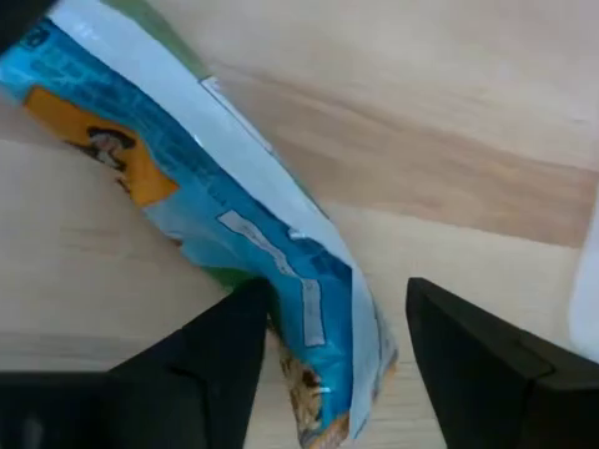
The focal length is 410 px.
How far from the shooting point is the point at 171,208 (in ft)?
0.29

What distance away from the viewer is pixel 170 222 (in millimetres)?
93

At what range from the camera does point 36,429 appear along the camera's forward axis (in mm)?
36

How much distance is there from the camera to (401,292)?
0.421ft

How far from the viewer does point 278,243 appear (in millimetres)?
89

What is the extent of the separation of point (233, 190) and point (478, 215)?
0.09 m

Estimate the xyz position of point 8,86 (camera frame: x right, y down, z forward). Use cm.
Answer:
(-5.5, -2.6, 7.7)

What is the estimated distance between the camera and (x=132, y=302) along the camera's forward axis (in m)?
0.10

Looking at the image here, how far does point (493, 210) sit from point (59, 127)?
0.13 m

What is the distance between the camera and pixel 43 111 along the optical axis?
0.08 meters

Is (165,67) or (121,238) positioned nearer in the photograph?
(165,67)

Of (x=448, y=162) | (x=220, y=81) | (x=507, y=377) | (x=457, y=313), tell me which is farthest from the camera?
(x=448, y=162)

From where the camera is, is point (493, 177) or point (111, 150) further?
point (493, 177)

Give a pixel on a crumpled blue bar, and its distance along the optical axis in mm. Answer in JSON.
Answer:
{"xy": [212, 237], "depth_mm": 93}

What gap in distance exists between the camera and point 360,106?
0.375 ft

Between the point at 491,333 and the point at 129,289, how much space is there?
3.30 inches

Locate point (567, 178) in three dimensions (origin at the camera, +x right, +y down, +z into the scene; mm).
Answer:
(96, -16, 143)

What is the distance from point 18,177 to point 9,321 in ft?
0.11
